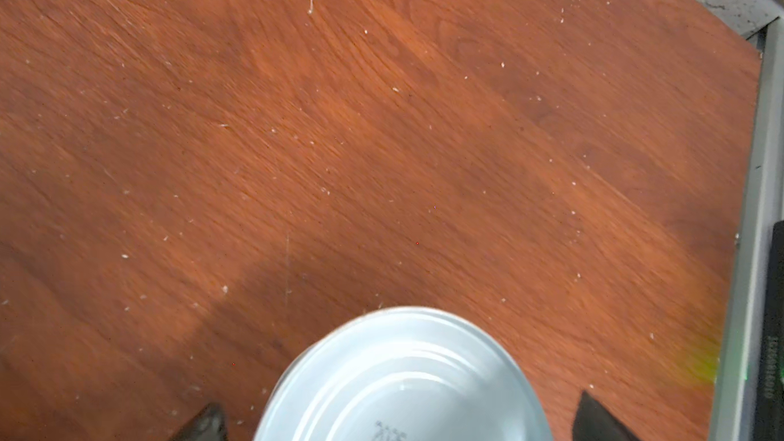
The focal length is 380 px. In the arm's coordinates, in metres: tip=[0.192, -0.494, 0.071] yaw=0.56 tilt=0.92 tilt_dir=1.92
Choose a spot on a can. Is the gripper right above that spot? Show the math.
Can: pixel (402, 433)
Going straight down, the gripper lands at: (399, 422)
Offset right in the image: about 0.000 m
Offset up in the image: about -0.002 m
Image right, in the arm's axes = (cos(yaw), sin(yaw)) = (cos(0.56), sin(0.56)) = (0.847, 0.531)
Image up, in the arm's axes = (-sin(yaw), cos(yaw)) = (-0.531, 0.847)
Move = offset right * image right + offset up * image up = 0.000 * (0.847, 0.531) + (-0.002) * (-0.531, 0.847) = (0.001, -0.002) m
Goal = tip + move = (0.192, -0.494) + (0.001, -0.002) = (0.193, -0.496) m
Length of the move = sqrt(0.001^2 + (-0.002)^2) = 0.002 m
Lined up (within 0.02 m)? 0.002 < 0.02, so yes
